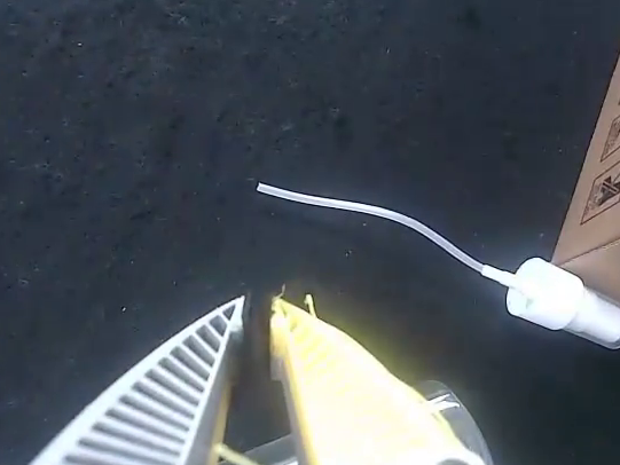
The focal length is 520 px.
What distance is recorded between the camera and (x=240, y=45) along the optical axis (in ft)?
0.817

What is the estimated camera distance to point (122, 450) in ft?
0.280

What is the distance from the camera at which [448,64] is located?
0.253 meters

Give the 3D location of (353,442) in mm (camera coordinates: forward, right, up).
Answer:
(88, 7, -35)

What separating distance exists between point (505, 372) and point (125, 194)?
6.55 inches

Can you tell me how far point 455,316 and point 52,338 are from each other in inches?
6.02

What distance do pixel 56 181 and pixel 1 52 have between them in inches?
2.89

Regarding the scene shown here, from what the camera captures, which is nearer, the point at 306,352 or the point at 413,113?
the point at 306,352

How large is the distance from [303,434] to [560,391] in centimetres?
13.9

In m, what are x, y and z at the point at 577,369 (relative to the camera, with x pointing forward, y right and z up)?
(0.198, 0.101, -0.052)

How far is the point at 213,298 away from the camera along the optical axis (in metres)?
0.204

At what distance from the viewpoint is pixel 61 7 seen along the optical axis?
0.251 metres

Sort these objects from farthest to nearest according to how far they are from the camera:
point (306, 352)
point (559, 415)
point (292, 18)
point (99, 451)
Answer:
point (292, 18) > point (559, 415) > point (306, 352) > point (99, 451)

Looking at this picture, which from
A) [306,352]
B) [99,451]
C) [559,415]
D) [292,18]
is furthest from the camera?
[292,18]

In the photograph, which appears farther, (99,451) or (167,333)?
(167,333)

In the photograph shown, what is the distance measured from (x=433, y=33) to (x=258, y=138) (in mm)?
107

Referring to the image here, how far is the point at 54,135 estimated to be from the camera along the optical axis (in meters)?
0.225

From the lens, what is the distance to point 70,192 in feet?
0.708

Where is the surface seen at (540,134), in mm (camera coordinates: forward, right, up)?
(244, 107, 45)

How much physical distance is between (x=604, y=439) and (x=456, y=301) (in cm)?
7.0

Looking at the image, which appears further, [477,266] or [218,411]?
[477,266]

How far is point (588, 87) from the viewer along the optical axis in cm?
26.1

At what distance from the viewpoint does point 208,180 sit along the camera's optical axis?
0.220 metres
